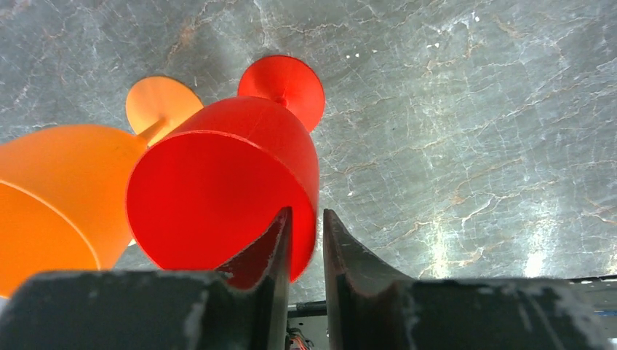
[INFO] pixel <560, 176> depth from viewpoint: 292 mm
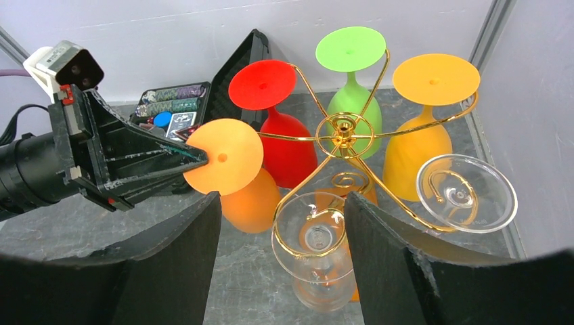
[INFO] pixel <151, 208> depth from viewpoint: 671 mm
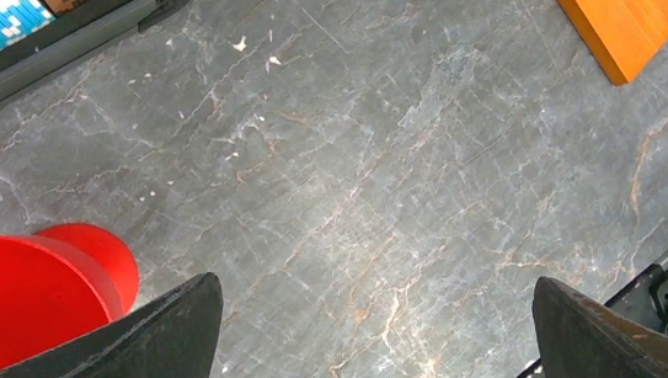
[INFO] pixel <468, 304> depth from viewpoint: 436 mm
